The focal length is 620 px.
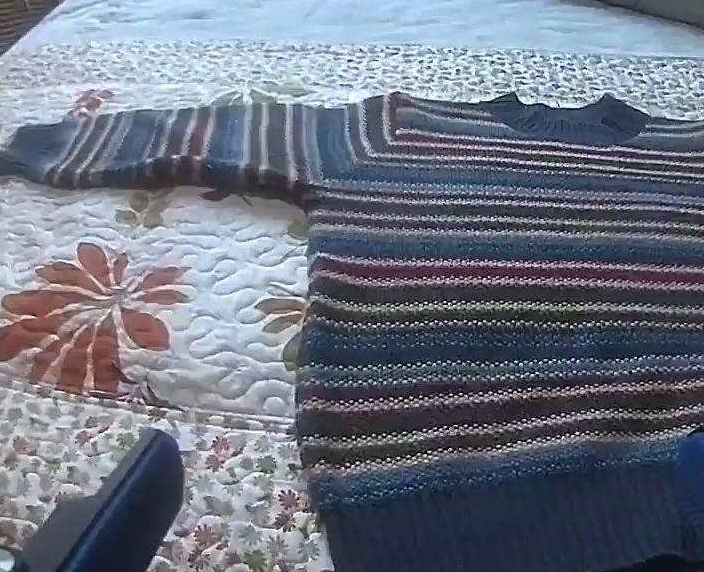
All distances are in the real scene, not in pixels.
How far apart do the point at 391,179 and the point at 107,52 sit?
569 millimetres

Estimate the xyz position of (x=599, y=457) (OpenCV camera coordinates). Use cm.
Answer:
(16.3, 11.7, 37.8)

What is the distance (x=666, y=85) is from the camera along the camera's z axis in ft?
2.417

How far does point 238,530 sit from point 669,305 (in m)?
0.367

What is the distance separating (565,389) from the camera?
16.34 inches

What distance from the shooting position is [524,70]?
783mm

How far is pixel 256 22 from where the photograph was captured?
37.03 inches

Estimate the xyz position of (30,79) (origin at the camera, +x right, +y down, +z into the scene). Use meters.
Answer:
(-0.500, -0.303, 0.810)

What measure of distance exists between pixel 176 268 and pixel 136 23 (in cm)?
65.9

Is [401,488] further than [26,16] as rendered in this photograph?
No

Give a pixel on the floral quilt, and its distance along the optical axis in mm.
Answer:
(72, 276), 501 mm

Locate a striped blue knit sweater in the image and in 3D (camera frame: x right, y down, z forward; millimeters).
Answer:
(582,316), at (178, 25, 454)

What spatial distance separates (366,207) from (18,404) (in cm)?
34.0

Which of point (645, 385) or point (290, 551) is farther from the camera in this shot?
point (645, 385)

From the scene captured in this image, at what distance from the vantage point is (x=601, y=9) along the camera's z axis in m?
0.964

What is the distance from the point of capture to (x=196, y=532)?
1.145 feet

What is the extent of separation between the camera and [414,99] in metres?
0.675

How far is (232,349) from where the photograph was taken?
447 millimetres
